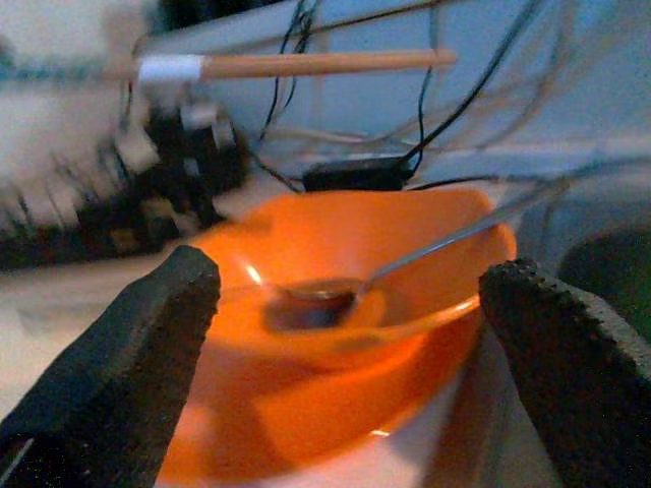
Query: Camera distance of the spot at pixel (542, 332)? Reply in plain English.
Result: Around 7.9cm.
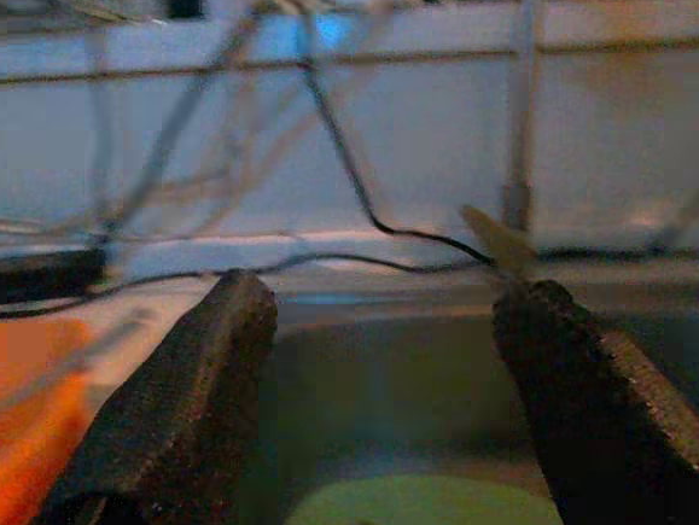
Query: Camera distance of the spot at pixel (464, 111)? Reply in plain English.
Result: Around 41.3cm.
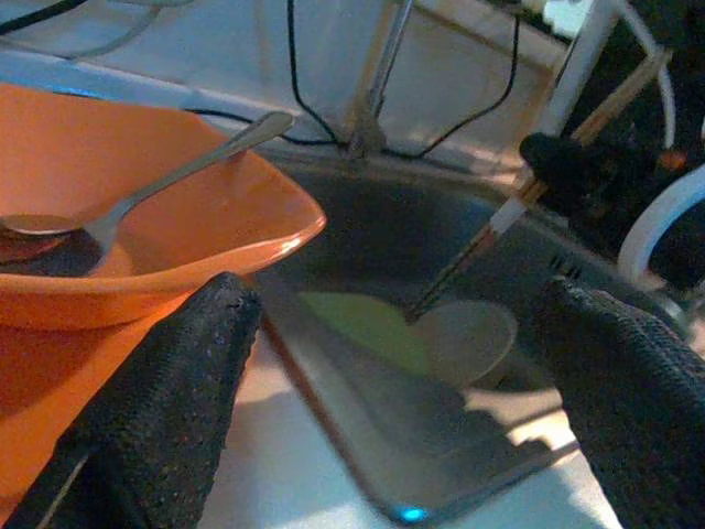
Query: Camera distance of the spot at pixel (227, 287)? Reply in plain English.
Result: Around 9.0cm.
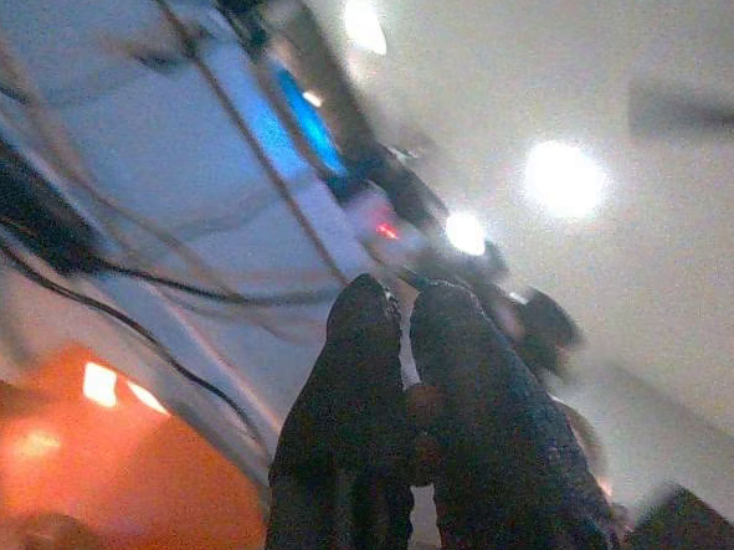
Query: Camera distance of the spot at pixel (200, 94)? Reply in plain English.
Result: Around 42.5cm.
